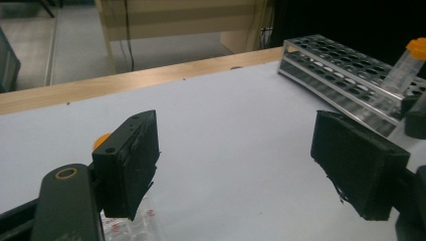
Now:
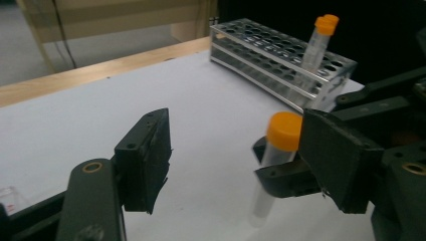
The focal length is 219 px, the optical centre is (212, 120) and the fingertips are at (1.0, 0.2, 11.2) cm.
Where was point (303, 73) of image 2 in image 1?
[385, 95]
